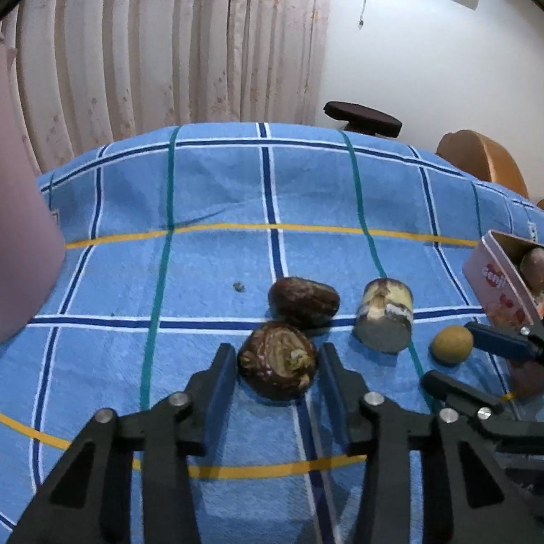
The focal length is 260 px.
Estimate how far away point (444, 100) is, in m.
1.38
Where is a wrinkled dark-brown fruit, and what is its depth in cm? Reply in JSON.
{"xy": [277, 357], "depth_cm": 11.1}
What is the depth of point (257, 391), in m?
0.11
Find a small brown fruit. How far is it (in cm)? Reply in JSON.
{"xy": [451, 346], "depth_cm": 12.7}
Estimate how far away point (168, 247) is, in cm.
17.0
